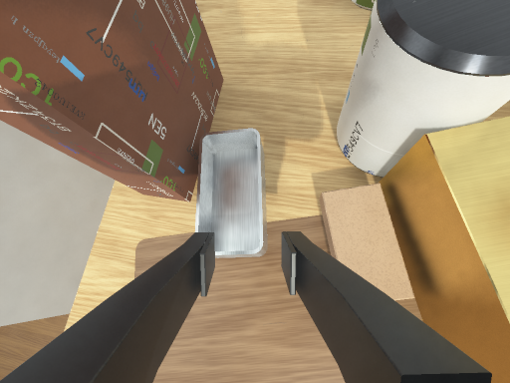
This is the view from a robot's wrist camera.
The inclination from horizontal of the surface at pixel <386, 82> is 90 degrees.
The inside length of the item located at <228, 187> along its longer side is 0.084 m.
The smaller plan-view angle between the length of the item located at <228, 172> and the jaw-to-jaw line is 90 degrees.
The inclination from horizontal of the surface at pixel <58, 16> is 90 degrees.
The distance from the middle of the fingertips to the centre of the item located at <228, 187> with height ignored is 0.047 m.
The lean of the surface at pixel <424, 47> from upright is 45 degrees.
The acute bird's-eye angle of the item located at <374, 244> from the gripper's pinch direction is 84 degrees.
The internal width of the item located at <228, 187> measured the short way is 0.040 m.
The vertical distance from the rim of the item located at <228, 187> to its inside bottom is 0.027 m.
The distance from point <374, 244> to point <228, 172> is 0.118 m.
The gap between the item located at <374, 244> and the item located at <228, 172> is 0.040 m.
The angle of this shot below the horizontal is 71 degrees.
